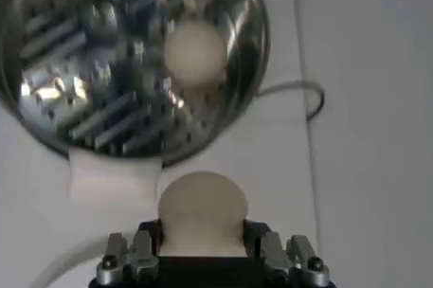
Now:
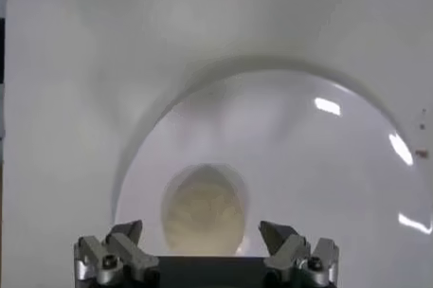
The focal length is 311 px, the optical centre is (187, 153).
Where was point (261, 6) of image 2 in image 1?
[125, 237]
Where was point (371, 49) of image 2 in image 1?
hidden
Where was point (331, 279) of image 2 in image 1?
on the gripper
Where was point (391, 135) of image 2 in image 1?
out of view
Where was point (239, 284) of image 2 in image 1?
on the gripper
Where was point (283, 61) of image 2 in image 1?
hidden
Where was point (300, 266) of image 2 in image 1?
on the gripper
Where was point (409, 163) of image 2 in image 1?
out of view
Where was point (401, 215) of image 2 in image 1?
out of view
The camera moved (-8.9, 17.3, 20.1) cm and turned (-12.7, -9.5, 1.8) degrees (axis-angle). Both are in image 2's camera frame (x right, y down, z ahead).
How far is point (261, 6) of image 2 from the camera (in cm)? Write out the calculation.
Same point in image 1: (125, 237)
Lens distortion: small
Corrected for the turn = (125, 237) rotated by (12.7, 9.5, -1.8) degrees = (180, 166)
Parallax in y = 166 - 6 = 160 px
Pixels from centre = 166 - 153 = 13 px
Depth = (focal length · move down - pixels from centre · move ahead) / parallax = (311 · 17.3 - 13 · 20.1) / 160 = (5380.3 - 261.3) / 160 = 5119 / 160 = 32.0 cm
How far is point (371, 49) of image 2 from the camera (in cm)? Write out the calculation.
Same point in image 1: hidden, so can't triangulate
Depth ≈ 32.2 cm
